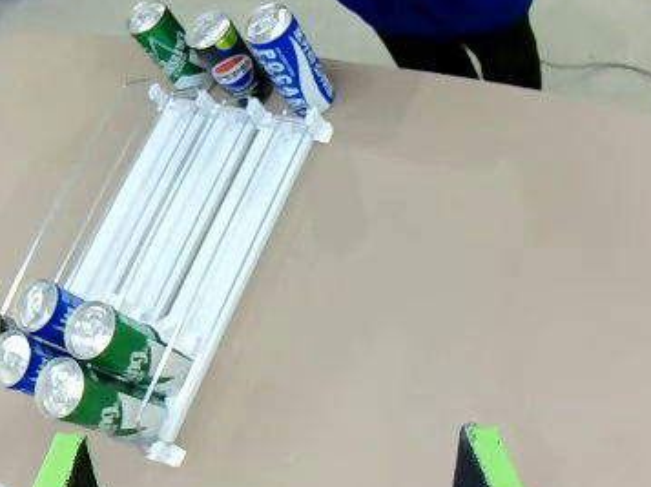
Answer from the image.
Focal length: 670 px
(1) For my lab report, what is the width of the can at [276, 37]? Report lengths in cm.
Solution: 4.8
